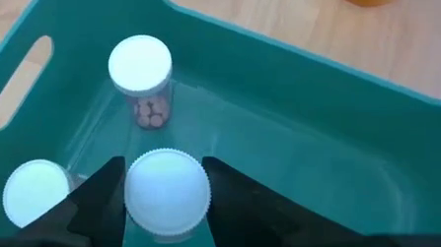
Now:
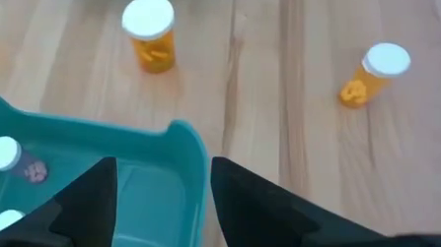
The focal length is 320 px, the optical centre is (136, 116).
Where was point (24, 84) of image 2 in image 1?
out of view
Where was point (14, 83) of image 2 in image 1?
out of view
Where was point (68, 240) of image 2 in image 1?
on the gripper
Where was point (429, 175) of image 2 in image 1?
out of view
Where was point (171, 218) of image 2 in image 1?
hidden
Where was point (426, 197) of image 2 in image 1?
out of view
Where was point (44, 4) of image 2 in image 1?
out of view
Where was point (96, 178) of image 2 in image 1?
on the gripper
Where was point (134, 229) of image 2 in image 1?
hidden
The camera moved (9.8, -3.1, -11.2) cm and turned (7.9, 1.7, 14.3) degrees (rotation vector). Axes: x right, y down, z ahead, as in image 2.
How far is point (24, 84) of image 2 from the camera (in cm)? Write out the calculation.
In image 1: out of view, so can't triangulate
Depth by eye ≈ 34.8 cm
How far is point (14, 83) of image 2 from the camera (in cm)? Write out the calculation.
In image 1: out of view, so can't triangulate
Depth by eye ≈ 35.1 cm
